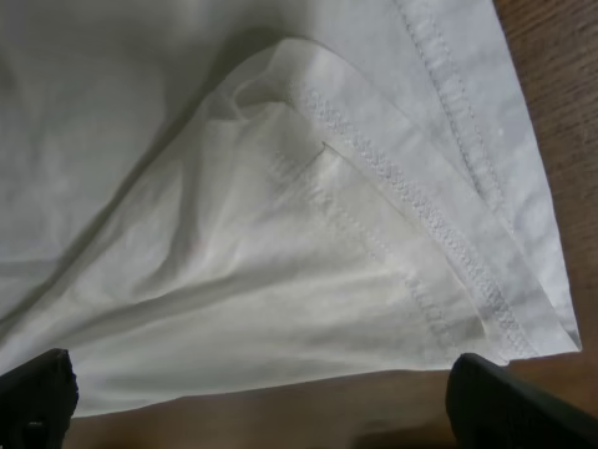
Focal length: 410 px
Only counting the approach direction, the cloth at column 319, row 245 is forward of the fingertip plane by 7.4cm.
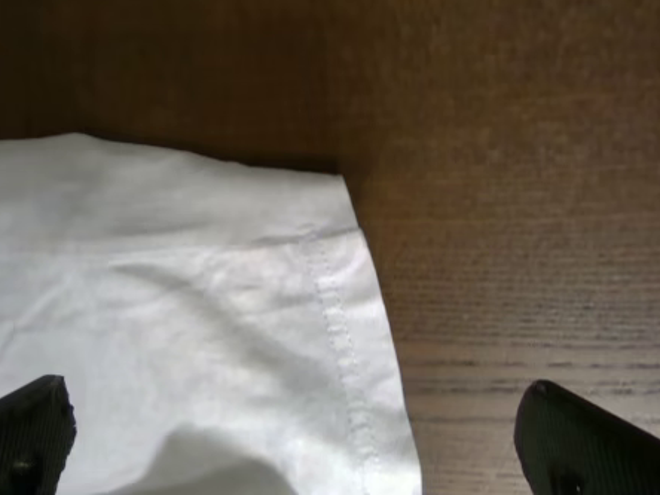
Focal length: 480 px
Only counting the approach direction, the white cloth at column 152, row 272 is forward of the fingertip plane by 7.9cm.
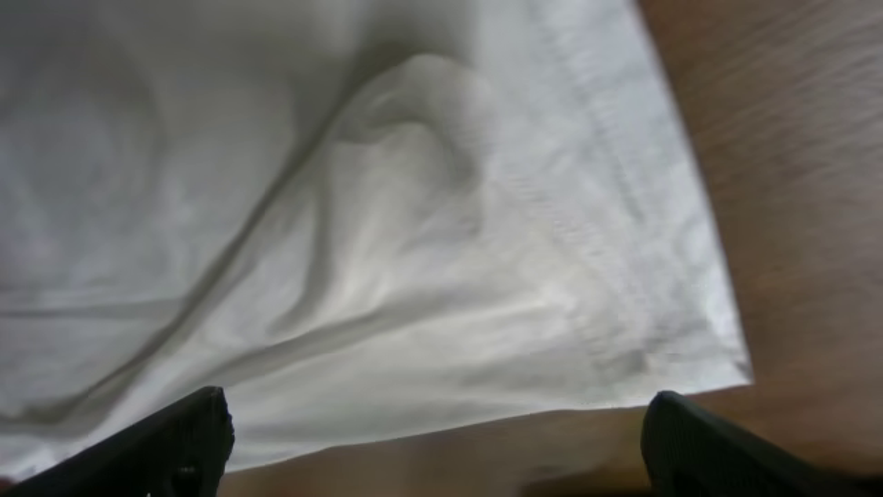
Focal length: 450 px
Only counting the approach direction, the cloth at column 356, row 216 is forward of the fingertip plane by 8.4cm.
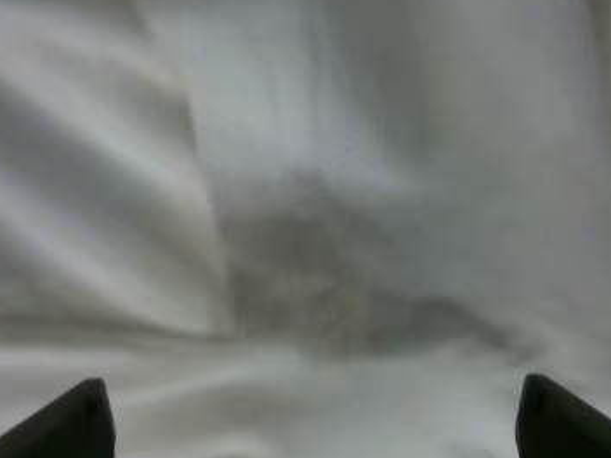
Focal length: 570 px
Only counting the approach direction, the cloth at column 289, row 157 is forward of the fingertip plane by 3.0cm.
